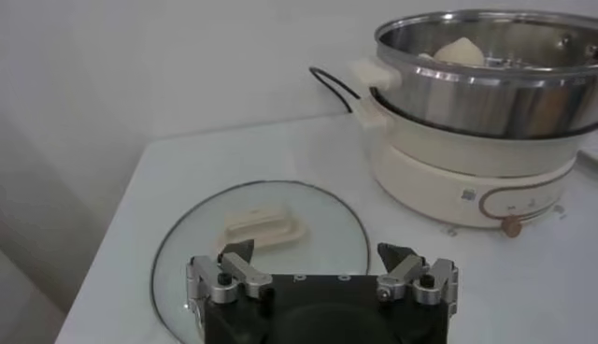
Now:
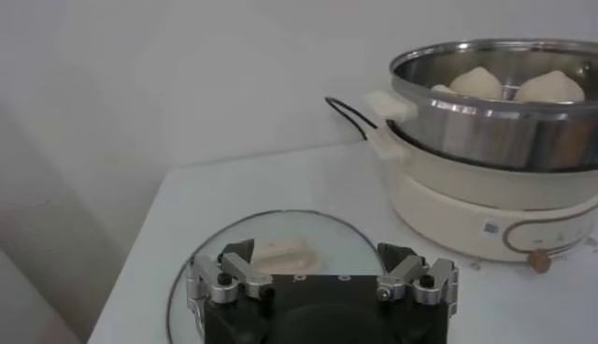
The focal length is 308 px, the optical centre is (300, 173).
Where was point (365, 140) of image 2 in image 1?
[349, 112]
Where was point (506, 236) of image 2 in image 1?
[482, 202]
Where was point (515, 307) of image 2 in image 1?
[487, 268]
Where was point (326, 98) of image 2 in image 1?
[310, 68]
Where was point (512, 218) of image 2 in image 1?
[489, 185]
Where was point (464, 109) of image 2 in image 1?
[448, 76]
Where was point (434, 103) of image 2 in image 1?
[418, 70]
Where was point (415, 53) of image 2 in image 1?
[400, 22]
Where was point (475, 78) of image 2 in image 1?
[458, 48]
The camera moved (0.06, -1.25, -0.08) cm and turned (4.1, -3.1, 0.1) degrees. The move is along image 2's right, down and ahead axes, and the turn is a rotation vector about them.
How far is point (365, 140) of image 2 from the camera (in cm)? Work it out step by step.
In image 1: (349, 112)
Lens distortion: small
With the camera's turn undone = (349, 112) rotated by (-4.1, 3.1, -0.1) degrees = (365, 134)
Disparity in y = 134 - 140 = -6 px, too small to triangulate
Depth by eye ≈ 71.2 cm
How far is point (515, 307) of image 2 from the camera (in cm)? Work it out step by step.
In image 1: (487, 268)
Lens distortion: small
With the camera's turn undone = (487, 268) rotated by (-4.1, 3.1, -0.1) degrees = (516, 296)
Disparity in y = 296 - 307 = -11 px
Pixels from centre = 296 - 173 = 123 px
Depth = (focal length · move down - pixels from centre · move ahead) / disparity = (308 · (-1.25) - 123 · (-0.08)) / (-11) = (-385 - (-9.84)) / (-11) = -375.16 / (-11) = 34.1 cm
